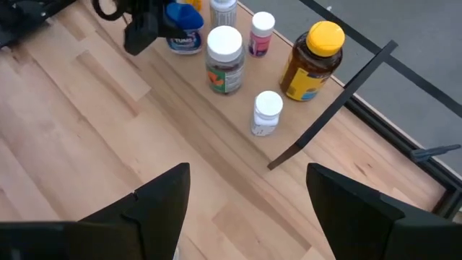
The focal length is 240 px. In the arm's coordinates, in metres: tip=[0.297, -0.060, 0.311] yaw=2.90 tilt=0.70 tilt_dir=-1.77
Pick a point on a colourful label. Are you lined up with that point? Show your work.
Colourful label: pixel (307, 83)
Where the gripper would land if lowered vertically: (240, 202)
Error right in the image ~ 0.100 m
Error up in the image ~ 0.169 m
Image right, in the arm's axes = (cos(yaw), sin(yaw)) = (cos(2.90), sin(2.90)) = (-0.971, 0.239)
Image up, in the arm's axes = (-sin(yaw), cos(yaw)) = (-0.239, -0.971)
Move = error right * image right + error up * image up = 0.100 * (-0.971, 0.239) + 0.169 * (-0.239, -0.971) = (-0.137, -0.140) m
New position = tip + move = (0.297, -0.060) + (-0.137, -0.140) = (0.160, -0.200) m
Distance to move = sqrt((-0.137)**2 + (-0.140)**2) = 0.196 m
Lined up (within 0.02 m)? 0.196 >= 0.02, so no
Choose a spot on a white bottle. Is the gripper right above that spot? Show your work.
White bottle: pixel (268, 100)
Where the gripper would land if lowered vertically: (240, 202)
Error right in the image ~ 0.039 m
Error up in the image ~ 0.133 m
Image right, in the arm's axes = (cos(yaw), sin(yaw)) = (cos(2.90), sin(2.90)) = (-0.971, 0.239)
Image up, in the arm's axes = (-sin(yaw), cos(yaw)) = (-0.239, -0.971)
Move = error right * image right + error up * image up = 0.039 * (-0.971, 0.239) + 0.133 * (-0.239, -0.971) = (-0.070, -0.120) m
New position = tip + move = (0.297, -0.060) + (-0.070, -0.120) = (0.227, -0.180) m
Distance to move = sqrt((-0.070)**2 + (-0.120)**2) = 0.139 m
Lined up (within 0.02 m)? 0.139 >= 0.02, so no
